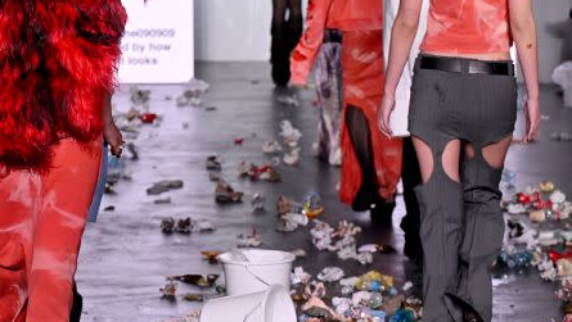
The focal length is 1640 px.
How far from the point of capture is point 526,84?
4.85 metres

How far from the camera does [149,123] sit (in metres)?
11.7

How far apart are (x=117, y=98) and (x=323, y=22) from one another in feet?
22.7

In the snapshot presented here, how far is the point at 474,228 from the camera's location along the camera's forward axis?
4939mm

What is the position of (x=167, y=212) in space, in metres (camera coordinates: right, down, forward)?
(-0.57, 0.25, 7.90)

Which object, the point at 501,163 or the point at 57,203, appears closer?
the point at 57,203

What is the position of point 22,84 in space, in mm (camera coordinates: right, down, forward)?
(-608, -178, 3807)

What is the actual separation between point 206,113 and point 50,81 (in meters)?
8.51

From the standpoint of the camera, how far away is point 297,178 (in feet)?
29.3

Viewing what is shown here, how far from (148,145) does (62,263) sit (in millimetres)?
6566

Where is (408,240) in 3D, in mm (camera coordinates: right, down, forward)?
(502, 327, 6747)

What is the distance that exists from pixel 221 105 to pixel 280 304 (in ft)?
26.0

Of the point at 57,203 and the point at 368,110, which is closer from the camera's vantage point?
the point at 57,203

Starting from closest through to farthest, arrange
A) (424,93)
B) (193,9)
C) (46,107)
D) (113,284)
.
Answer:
(46,107), (424,93), (113,284), (193,9)

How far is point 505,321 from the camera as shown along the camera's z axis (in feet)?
18.5

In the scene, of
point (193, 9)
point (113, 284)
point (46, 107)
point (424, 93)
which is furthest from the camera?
point (193, 9)

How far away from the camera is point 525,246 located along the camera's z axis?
22.9 ft

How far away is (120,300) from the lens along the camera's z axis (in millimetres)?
5976

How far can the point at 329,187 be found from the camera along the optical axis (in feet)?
28.2

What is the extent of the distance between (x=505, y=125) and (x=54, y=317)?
1.58 m

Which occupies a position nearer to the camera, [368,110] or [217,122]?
[368,110]

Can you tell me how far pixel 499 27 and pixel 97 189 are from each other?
1.39 meters

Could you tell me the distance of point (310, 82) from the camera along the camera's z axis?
14846mm
